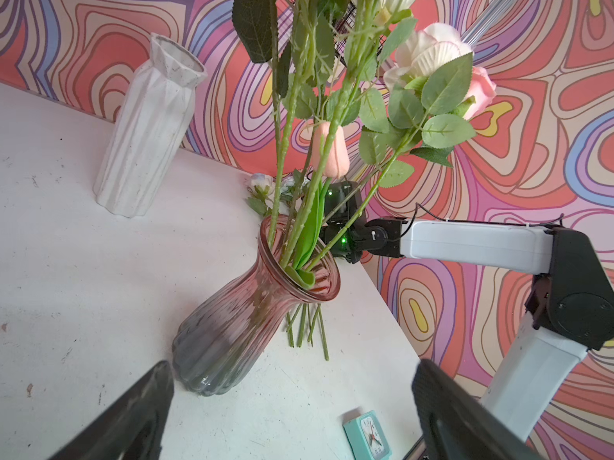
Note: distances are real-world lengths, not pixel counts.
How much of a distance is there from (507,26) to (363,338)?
89.6 cm

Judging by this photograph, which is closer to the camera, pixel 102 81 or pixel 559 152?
pixel 102 81

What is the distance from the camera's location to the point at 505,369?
393 mm

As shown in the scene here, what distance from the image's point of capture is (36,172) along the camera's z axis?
1.152ft

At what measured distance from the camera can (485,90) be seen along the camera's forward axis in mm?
293

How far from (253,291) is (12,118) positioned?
0.467 metres

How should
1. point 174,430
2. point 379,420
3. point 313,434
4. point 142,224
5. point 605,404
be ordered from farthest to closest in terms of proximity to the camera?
point 605,404, point 379,420, point 142,224, point 313,434, point 174,430

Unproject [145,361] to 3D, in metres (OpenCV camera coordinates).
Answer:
(-0.191, 0.145, 0.301)

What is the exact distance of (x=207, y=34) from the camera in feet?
1.743

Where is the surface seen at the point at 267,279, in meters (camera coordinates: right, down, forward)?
(-0.036, 0.041, 0.234)

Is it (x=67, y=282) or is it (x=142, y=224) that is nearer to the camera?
(x=67, y=282)

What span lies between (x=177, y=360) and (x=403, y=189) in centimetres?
80.4

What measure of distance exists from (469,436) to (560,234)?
381 millimetres

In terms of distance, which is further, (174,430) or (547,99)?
(547,99)

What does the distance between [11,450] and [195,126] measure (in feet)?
1.991

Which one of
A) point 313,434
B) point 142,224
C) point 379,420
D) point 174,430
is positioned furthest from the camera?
point 379,420

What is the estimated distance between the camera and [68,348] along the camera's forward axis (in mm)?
260

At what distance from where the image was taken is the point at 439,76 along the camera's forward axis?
0.269 metres

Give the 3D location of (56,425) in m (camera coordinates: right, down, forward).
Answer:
(-0.225, 0.163, 0.224)

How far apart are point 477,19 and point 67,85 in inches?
41.83

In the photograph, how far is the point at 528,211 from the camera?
677 mm

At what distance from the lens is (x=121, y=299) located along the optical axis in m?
0.324

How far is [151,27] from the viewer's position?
481 mm
